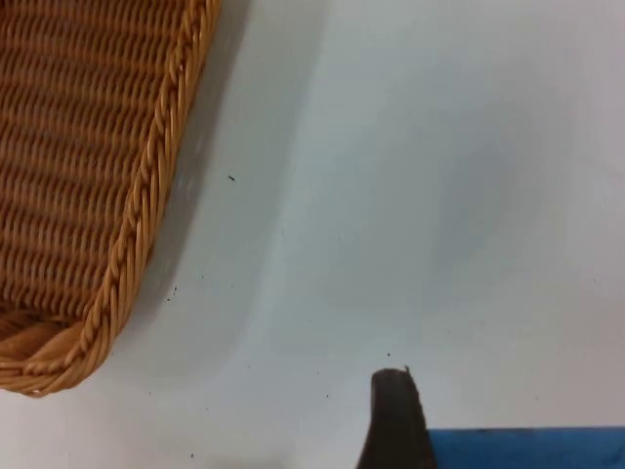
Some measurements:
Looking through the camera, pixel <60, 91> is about 36.9 cm away.
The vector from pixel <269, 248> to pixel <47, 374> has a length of 13.2 cm.
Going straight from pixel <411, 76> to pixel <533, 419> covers 20.2 cm.
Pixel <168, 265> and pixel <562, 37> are 26.3 cm apart.
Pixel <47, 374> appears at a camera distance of 27.6 cm.
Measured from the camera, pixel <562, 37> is 34.5 cm away.
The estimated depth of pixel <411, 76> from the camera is 35.3 cm.
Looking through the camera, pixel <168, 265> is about 35.0 cm away.
